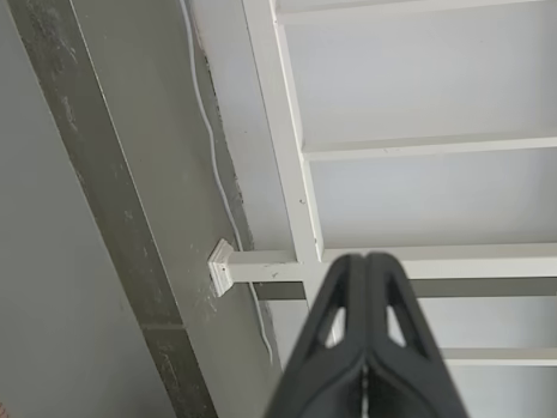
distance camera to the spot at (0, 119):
641 mm
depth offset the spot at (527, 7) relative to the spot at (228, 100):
-166 mm
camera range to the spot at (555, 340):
1086 mm
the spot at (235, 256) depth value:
965 mm
